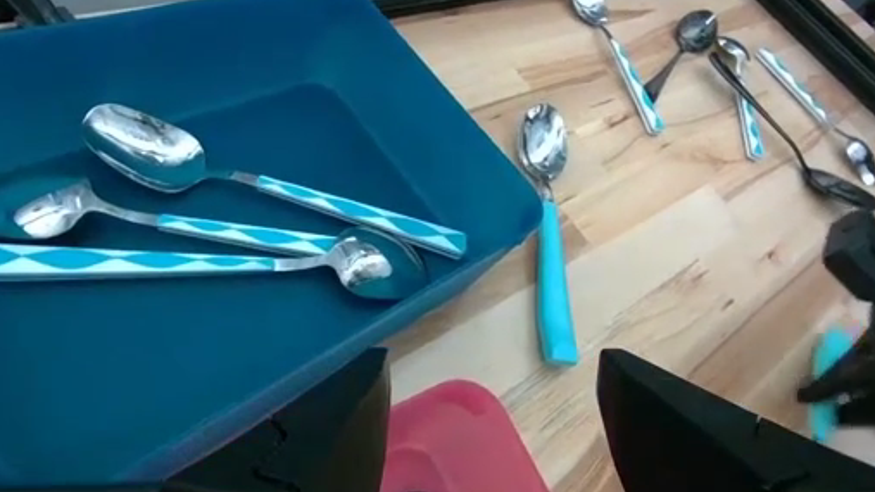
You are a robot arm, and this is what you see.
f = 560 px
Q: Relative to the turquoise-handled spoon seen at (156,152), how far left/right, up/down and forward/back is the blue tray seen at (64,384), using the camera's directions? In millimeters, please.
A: left: 20mm; down: 106mm; back: 37mm
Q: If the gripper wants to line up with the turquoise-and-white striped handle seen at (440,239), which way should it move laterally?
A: left
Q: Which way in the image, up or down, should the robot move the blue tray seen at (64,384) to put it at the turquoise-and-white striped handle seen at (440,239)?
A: up
